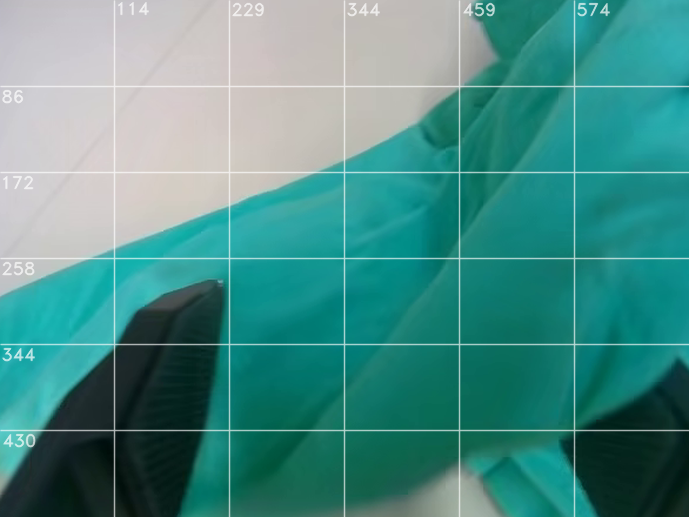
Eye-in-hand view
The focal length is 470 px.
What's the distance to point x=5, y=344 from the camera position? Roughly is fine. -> It's 0.19m away.
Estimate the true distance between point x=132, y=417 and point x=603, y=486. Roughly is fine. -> My estimate is 0.07m.
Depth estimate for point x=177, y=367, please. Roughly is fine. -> Roughly 0.07m from the viewpoint.
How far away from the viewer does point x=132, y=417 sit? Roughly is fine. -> 0.06m from the camera.
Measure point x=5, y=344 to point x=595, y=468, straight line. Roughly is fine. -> approx 0.22m
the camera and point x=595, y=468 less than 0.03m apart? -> no
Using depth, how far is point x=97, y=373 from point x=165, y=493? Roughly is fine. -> It comes to 0.02m.
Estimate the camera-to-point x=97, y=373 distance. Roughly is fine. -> Roughly 0.07m.
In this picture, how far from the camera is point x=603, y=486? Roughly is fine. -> 0.08m from the camera.
